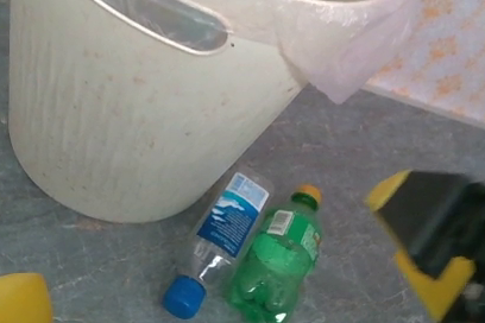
Question: Suppose the yellow cap @ (304,189) is centered in the frame; which way should the camera turn to center the blue cap @ (183,298) instead, left or right?
Answer: Left

Question: In Hebrew reading order, which of the yellow cap @ (304,189) or the blue cap @ (183,298) would be read first?
Answer: The yellow cap

Question: Compared with the yellow cap @ (304,189), does the blue cap @ (183,298) have more room between it and the photo's bottom edge?
Answer: No

